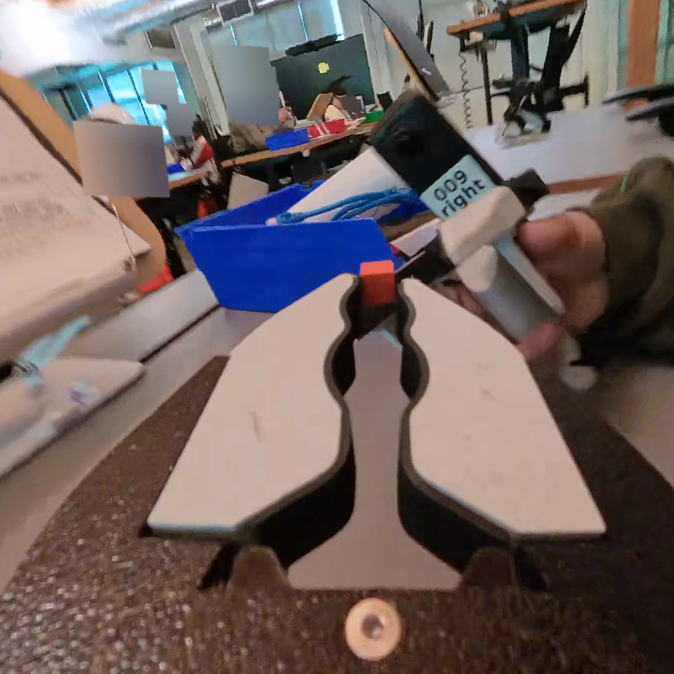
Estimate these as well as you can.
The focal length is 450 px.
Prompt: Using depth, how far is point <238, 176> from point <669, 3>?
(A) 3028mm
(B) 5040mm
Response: (B)

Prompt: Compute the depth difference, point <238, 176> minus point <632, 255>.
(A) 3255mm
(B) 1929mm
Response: (A)

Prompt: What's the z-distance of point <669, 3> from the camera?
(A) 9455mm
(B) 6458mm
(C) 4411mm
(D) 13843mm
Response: (C)

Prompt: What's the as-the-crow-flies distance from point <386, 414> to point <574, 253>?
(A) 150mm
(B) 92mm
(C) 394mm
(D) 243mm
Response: (A)

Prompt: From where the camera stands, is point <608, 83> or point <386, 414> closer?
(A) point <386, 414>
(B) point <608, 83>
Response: (A)

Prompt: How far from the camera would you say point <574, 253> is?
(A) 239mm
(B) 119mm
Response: (A)

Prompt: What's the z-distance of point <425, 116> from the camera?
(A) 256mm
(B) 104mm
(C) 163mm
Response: (A)

